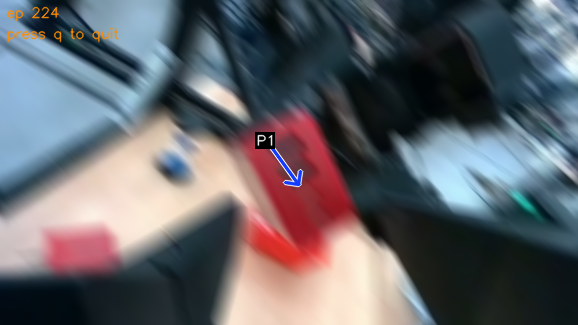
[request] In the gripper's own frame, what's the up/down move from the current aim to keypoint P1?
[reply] up 1.2 cm
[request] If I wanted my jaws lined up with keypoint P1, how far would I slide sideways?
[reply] left 0.7 cm
